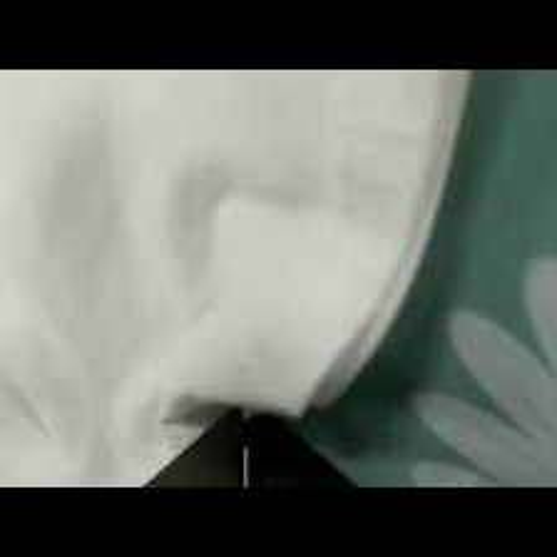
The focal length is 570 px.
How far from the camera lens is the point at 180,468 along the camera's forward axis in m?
0.14
